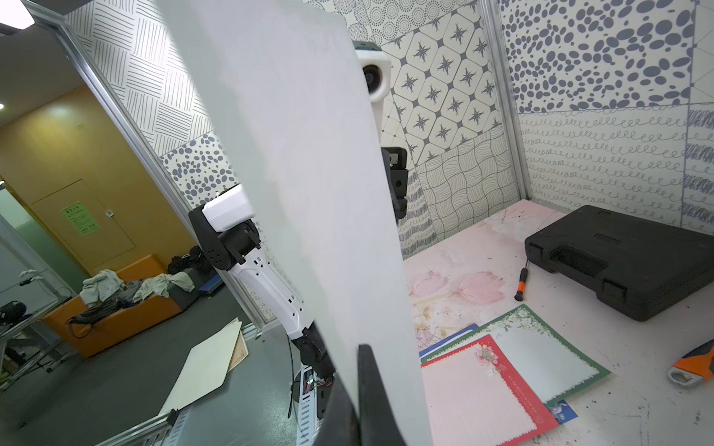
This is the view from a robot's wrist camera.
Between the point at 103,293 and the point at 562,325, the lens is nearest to the point at 562,325.
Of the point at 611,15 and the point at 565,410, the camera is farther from the point at 611,15.
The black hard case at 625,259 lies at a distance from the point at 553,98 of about 15.9 inches.
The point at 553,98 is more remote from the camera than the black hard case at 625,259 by 7.4 inches.
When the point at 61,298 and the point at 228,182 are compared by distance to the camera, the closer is the point at 228,182.
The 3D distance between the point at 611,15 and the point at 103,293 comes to 199.7 inches.
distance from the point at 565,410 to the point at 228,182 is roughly 33.8 inches
